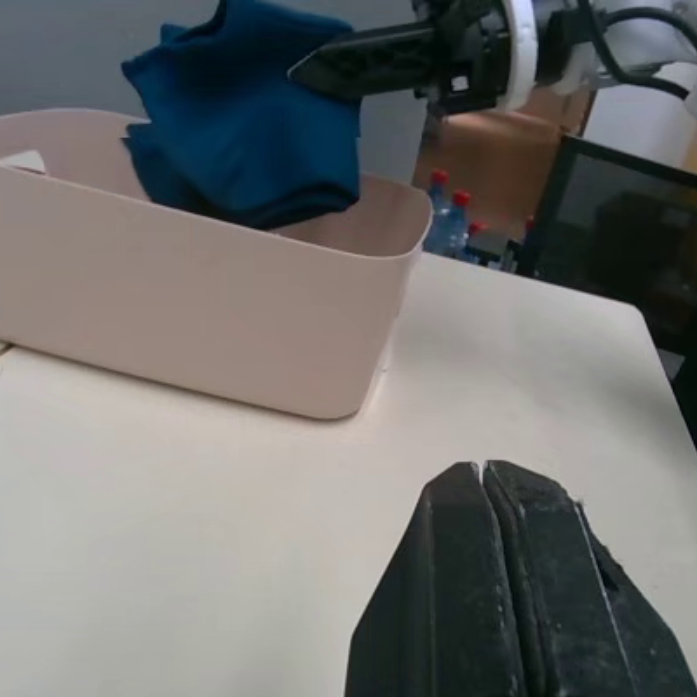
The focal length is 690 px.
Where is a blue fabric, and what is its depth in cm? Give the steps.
Position in the image: (241, 147)
Edge pixels: (148, 116), (357, 111)
Apparent span = sqrt((357 - 148)**2 + (116 - 111)**2) = 209 px
Real span ~ 11.5 cm
Distance from the camera = focal length * real span / apparent span = 690 * 11.5 / 209 = 38.0 cm
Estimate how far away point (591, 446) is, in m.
0.429
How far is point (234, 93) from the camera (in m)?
0.370
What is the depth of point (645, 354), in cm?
65.8
